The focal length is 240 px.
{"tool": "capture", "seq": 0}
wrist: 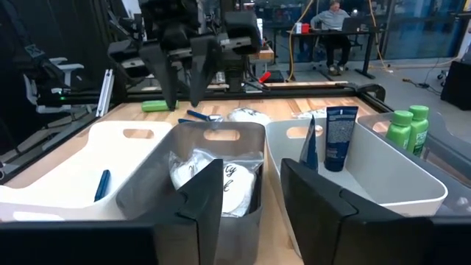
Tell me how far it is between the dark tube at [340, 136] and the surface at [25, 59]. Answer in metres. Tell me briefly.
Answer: Approximately 0.866 metres.
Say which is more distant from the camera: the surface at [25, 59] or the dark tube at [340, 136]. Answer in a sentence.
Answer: I'd go with the surface at [25, 59].
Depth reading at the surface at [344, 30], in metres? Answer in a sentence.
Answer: Its depth is about 3.534 metres.
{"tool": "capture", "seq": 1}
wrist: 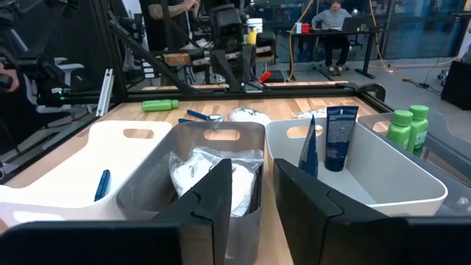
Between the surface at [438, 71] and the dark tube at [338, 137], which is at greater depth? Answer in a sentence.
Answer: The surface at [438, 71] is farther.
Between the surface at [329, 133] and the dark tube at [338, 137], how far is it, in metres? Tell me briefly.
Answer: Estimated: 0.015 metres.
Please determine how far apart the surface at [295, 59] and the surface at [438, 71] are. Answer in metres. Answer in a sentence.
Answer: The distance is about 2.289 metres.
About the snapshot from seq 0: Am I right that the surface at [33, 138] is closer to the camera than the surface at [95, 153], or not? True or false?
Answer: False
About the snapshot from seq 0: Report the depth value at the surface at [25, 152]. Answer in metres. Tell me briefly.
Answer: 2.242 metres or so.
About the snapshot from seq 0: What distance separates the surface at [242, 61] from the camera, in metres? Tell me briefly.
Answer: 0.686 metres or so.
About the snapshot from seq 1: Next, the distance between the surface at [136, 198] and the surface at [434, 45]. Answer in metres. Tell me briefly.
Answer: Looks like 5.721 metres.
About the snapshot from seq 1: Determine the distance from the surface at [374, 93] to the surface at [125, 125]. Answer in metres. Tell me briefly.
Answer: Best guess: 0.651 metres.
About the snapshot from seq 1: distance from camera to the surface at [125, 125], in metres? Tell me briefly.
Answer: 0.395 metres, roughly.
